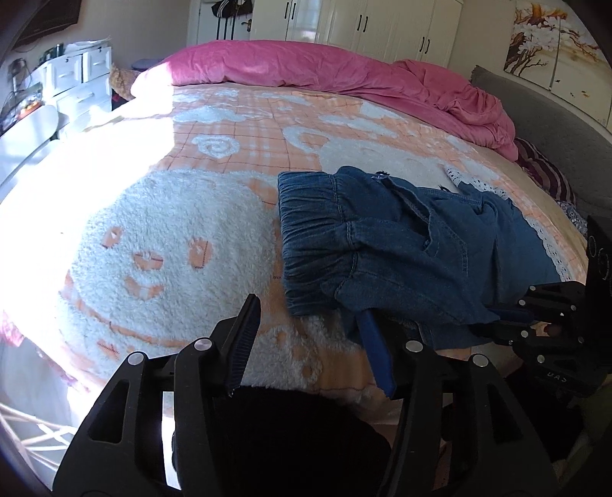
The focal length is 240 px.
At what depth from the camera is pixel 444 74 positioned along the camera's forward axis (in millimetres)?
761

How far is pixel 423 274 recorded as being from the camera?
0.438 ft

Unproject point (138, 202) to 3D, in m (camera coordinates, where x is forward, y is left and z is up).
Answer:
(0.187, 0.164, 0.041)

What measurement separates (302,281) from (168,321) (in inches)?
3.77

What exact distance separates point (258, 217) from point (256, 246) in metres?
0.032

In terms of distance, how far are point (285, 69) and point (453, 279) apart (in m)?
0.853

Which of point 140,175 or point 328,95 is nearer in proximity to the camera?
point 140,175

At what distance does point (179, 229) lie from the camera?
17.8 cm

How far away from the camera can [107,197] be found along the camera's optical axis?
18.7cm

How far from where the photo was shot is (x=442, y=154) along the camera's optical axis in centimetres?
44.8

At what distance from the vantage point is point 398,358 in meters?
0.072

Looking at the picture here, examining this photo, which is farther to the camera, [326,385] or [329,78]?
[329,78]

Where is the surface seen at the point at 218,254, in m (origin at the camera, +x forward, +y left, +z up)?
(0.169, 0.065, -0.007)

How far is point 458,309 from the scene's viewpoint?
0.127 metres

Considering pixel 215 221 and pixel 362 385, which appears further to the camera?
pixel 215 221

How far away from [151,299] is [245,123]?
0.329m

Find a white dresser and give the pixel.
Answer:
[77,80]

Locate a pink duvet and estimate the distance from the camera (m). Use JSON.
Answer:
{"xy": [344, 73], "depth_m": 0.709}

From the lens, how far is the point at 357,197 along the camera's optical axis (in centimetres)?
16.3
